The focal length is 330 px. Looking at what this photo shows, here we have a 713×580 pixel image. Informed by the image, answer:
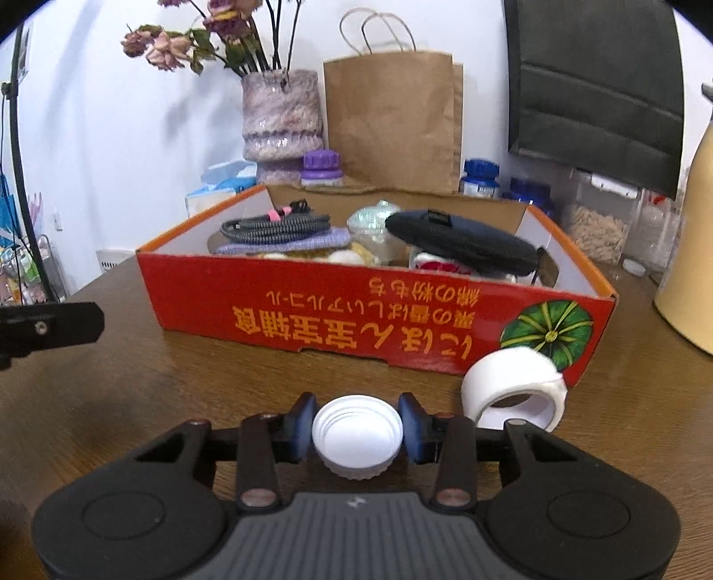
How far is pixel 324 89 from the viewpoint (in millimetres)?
460

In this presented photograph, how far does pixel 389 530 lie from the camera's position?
4.8cm

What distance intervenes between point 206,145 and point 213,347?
594 millimetres

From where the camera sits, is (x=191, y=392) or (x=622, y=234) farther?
(x=622, y=234)

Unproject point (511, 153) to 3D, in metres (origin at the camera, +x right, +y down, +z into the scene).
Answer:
(0.233, -0.255, 0.415)

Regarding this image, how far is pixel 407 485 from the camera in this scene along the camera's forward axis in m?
0.14

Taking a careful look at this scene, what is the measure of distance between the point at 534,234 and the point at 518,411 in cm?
21.4

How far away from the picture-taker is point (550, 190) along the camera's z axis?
0.41 m

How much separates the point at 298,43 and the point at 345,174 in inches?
10.99

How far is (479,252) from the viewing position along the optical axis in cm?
18.4

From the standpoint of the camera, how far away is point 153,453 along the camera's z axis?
6.8 cm

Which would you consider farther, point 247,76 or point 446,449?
point 247,76

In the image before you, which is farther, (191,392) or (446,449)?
(191,392)

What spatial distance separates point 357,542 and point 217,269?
18.5 cm

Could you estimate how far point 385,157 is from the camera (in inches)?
17.26

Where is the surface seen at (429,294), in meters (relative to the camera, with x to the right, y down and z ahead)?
(0.038, -0.014, 0.171)

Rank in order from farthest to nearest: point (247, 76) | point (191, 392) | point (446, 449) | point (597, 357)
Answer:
1. point (247, 76)
2. point (597, 357)
3. point (191, 392)
4. point (446, 449)

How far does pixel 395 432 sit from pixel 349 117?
1.565 feet

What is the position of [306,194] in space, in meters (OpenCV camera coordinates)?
(-0.063, -0.156, 0.384)

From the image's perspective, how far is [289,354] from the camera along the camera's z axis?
0.22 m

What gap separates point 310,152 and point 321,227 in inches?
10.59

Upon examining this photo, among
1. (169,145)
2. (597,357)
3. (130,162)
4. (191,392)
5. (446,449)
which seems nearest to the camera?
(446,449)

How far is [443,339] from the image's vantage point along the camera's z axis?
0.19 meters
